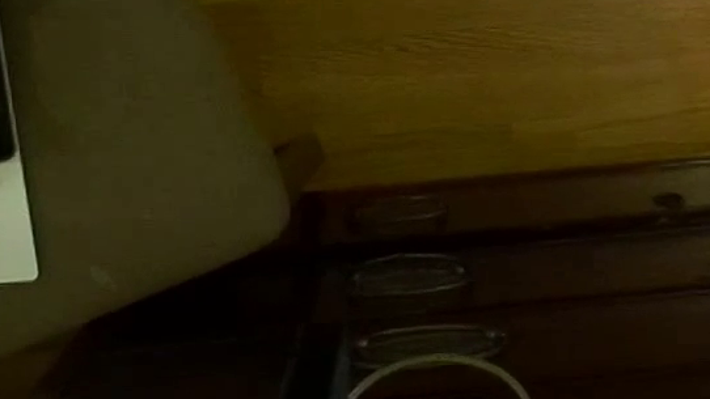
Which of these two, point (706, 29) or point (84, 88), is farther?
point (706, 29)

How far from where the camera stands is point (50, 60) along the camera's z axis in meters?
0.69

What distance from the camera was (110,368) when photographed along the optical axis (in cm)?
63.6

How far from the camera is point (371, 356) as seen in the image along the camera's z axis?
59.8 centimetres

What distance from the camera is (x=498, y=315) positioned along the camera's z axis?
656 mm

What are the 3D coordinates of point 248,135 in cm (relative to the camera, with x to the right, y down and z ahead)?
(-7.6, -4.6, 70.4)

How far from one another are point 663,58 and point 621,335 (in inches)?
25.49

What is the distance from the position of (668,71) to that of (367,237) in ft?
1.68

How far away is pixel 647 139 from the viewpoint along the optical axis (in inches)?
46.22

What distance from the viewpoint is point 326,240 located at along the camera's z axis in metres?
0.88

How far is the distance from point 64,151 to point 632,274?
0.42 meters

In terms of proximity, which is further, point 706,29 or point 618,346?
point 706,29

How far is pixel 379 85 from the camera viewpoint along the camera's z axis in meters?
1.18

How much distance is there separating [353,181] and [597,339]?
63.2 cm

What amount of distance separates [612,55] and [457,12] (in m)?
0.20

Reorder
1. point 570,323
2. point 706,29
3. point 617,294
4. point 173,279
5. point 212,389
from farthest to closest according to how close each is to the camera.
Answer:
point 706,29 → point 173,279 → point 617,294 → point 570,323 → point 212,389

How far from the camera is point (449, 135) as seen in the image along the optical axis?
118.3 cm

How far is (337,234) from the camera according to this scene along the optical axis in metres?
0.89

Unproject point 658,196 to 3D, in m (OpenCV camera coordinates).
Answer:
(0.287, -0.002, 0.890)

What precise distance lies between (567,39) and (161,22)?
61.7 centimetres

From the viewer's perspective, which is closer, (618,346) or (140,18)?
(618,346)

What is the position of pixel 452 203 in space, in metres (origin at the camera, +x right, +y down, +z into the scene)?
(0.099, 0.004, 0.959)

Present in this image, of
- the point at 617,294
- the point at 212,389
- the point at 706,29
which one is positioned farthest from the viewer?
the point at 706,29
